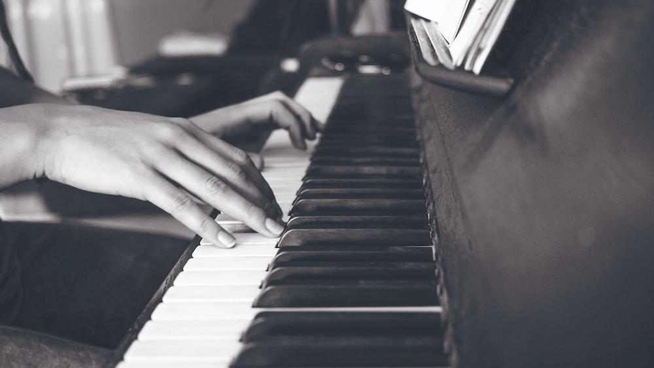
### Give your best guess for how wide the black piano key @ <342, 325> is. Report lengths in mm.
Somewhere near 10 mm.

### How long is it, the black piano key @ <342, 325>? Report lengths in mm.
I'd put the black piano key @ <342, 325> at 93 mm.

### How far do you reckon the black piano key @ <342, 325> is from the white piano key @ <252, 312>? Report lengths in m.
~0.049 m

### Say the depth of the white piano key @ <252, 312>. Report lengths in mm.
That's 437 mm.

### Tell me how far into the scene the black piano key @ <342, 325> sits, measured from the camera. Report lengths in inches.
It's roughly 16.5 in from the lens.

